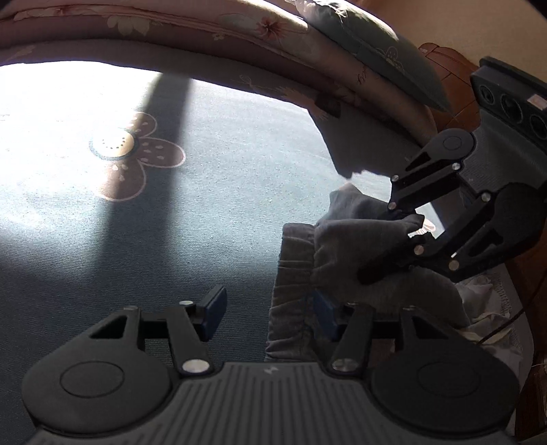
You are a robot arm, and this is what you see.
What distance is pixel x=95, y=59 from the camera at, in mm? Leave out the unit.
Answer: 339
is pixel x=257, y=75 nearer to camera compared to pixel x=431, y=245
Answer: No.
Is it the case that pixel x=241, y=252 lies farther from the camera than pixel x=195, y=286?
Answer: Yes.
At what distance from the camera does pixel x=465, y=159 appear, in mm? Leave out the unit.
Answer: 164
Estimate depth: pixel x=212, y=348. Report lengths in mm. Leave out the unit.
Answer: 171
